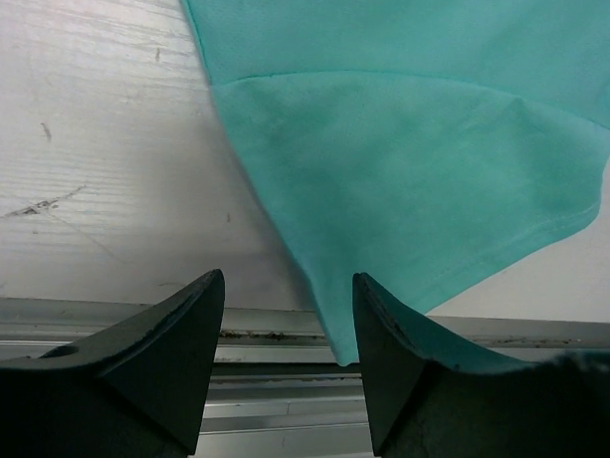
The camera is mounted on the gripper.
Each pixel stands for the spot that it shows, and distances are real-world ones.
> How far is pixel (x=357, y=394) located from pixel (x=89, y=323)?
roughly 14.1cm
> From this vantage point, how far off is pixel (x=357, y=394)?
21.4cm from the camera.
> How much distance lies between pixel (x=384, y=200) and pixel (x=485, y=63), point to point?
I'd say 7.4cm.
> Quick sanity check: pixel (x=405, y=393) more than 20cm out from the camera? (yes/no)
No
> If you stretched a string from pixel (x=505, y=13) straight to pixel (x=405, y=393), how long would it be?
Estimated: 16.9cm.
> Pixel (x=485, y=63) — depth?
Somewhere near 17.2cm.
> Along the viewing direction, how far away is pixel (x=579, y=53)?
About 18.2cm from the camera.
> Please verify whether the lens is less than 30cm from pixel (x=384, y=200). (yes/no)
Yes
